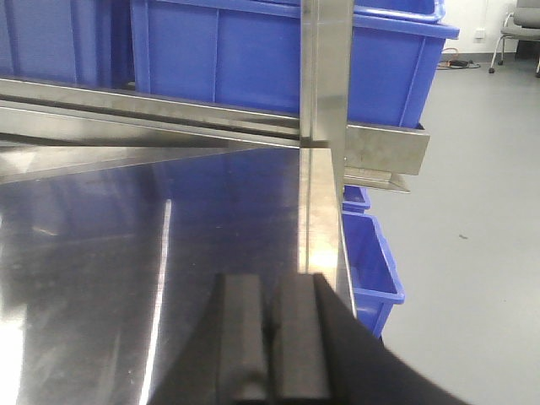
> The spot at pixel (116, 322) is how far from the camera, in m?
Approx. 0.290m
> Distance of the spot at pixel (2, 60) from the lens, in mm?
Approx. 632mm
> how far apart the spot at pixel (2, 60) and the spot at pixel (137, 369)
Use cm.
Approx. 58.1cm
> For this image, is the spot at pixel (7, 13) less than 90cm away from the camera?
Yes
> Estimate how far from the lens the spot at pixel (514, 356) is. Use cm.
Approx. 116.6cm
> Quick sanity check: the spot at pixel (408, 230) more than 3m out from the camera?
No
